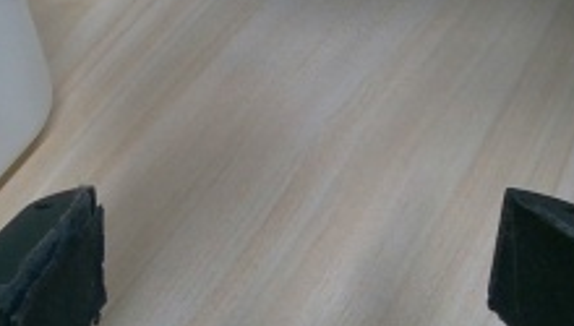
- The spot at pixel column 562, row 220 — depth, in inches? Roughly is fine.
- 3 inches, roughly.
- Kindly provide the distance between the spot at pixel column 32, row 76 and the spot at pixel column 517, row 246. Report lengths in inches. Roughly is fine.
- roughly 5 inches
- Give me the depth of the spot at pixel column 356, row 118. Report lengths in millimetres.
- 172 millimetres from the camera.
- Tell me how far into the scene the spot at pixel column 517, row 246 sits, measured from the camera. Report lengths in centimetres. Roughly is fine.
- Close to 9 centimetres.
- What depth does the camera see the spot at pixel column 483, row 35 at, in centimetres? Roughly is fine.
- Close to 19 centimetres.
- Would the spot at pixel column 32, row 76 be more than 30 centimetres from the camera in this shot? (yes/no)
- No
